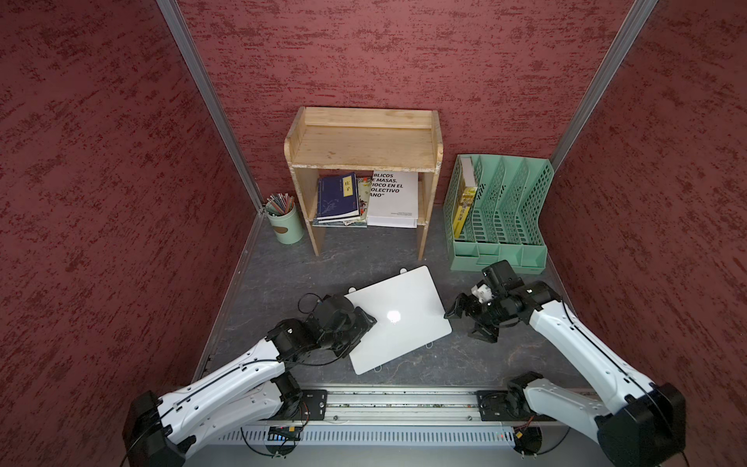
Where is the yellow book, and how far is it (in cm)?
(459, 227), 106.1 cm
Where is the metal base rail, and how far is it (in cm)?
(312, 416), 73.8 cm
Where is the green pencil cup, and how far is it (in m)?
(291, 232), 1.063 m
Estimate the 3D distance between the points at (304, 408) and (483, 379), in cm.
50.0
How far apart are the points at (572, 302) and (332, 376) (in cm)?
86.0
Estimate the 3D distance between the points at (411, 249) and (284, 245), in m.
0.50
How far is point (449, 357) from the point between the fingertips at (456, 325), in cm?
13.4
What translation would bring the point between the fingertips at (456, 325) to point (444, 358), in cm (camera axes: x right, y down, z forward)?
-1.6, 11.9, 6.7
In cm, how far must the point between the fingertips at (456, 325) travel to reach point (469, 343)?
14.0
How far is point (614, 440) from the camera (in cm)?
42.2
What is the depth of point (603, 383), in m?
0.43
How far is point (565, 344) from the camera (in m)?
0.49
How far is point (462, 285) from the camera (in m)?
0.99
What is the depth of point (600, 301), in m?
0.87
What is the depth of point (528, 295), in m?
0.56
